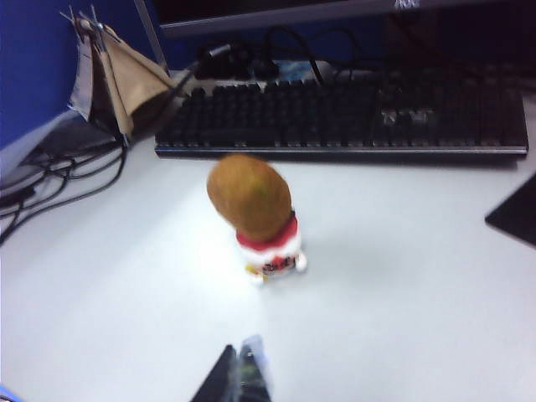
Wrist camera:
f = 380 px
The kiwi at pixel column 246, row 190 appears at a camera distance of 25 cm.
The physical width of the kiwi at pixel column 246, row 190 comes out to 7 cm.
